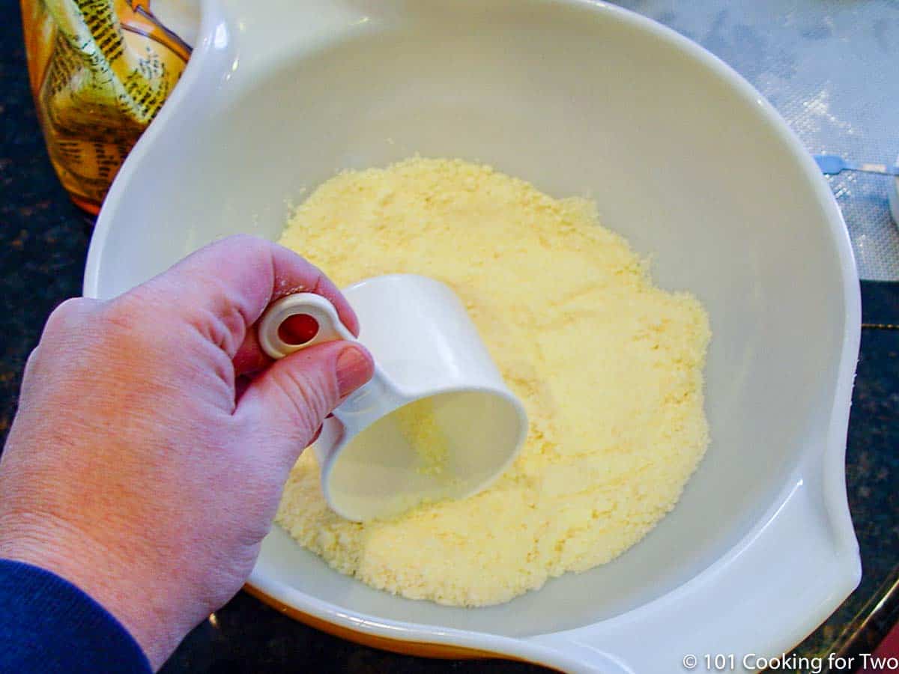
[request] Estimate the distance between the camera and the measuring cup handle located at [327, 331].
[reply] 34.7 centimeters
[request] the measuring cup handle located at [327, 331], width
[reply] 2.3 centimeters
